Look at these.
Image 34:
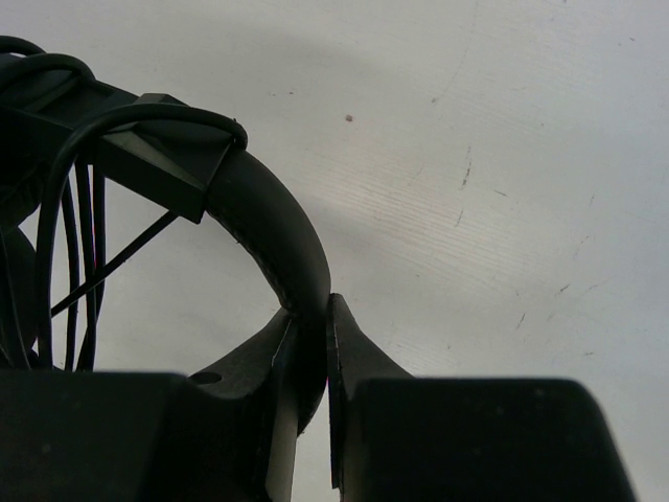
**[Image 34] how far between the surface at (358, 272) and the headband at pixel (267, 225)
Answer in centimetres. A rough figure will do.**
27 cm

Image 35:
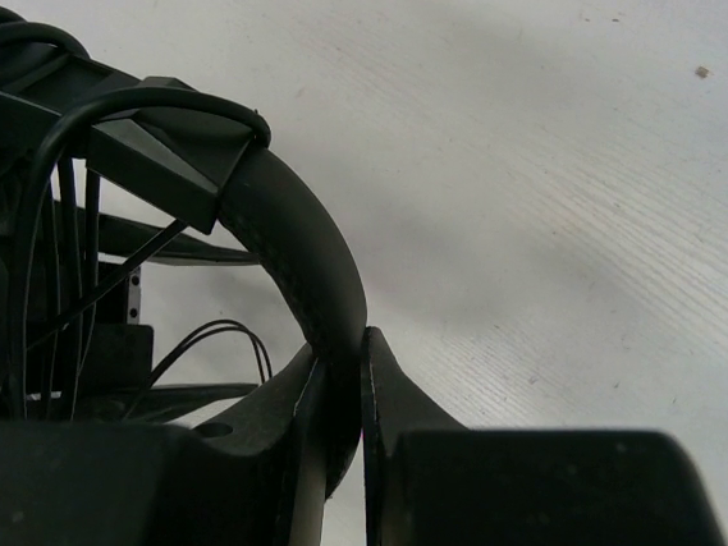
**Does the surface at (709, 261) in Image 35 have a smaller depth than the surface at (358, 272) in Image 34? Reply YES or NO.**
YES

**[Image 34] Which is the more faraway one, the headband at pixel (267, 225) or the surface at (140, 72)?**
the surface at (140, 72)

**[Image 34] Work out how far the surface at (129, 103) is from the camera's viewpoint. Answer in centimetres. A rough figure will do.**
9 cm

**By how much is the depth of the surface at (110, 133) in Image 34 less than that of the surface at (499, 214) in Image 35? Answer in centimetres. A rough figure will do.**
23 cm

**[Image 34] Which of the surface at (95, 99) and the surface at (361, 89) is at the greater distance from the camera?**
the surface at (361, 89)

